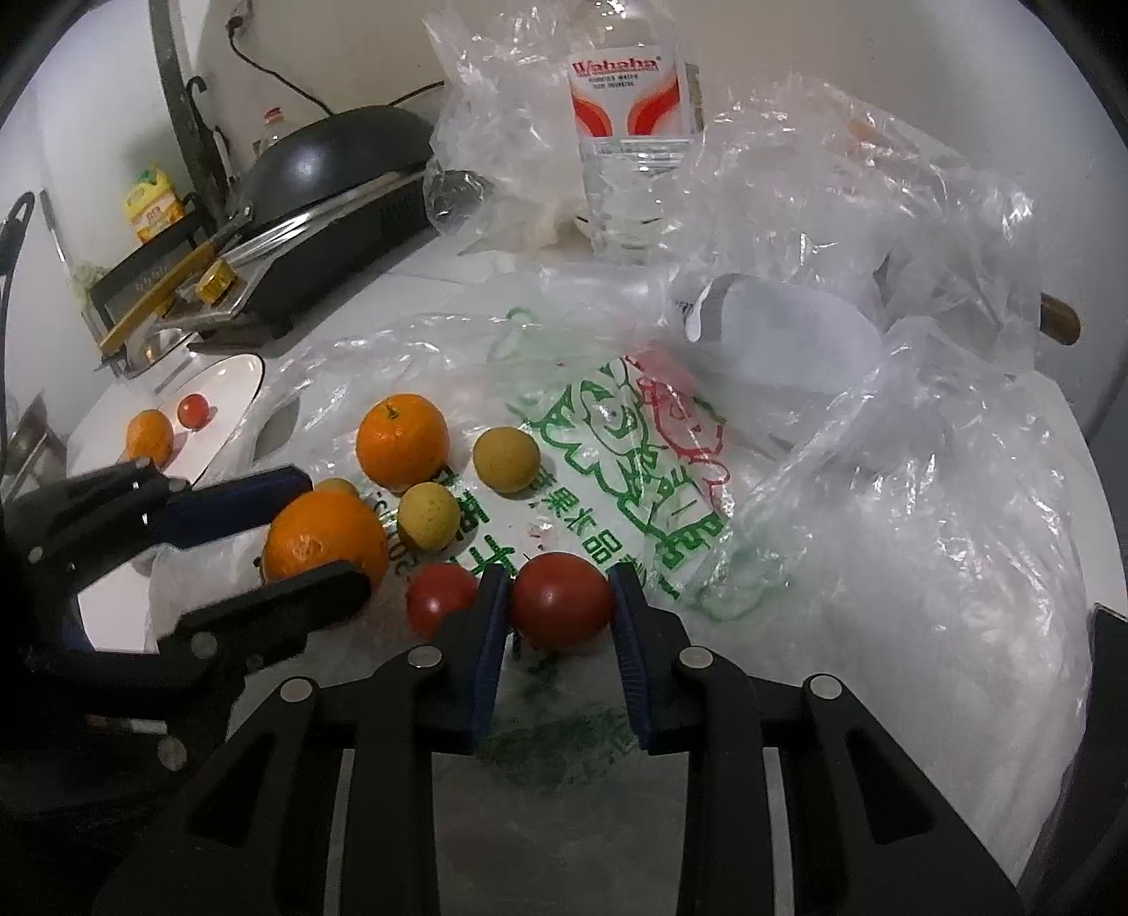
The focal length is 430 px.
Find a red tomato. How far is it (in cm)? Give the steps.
Pixel: (562, 599)
Opposite edges: (524, 565), (594, 636)
Span in pixels = sqrt((594 - 524)**2 + (636 - 565)**2) = 100 px
Actual span ~ 2.6 cm
Distance = focal length * actual span / span in pixels = 430 * 2.6 / 100 = 11.2 cm
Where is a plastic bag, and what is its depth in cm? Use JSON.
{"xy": [906, 558], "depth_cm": 9.0}
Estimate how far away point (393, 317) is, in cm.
30.3
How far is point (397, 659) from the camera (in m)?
0.08
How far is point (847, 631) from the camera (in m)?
0.09
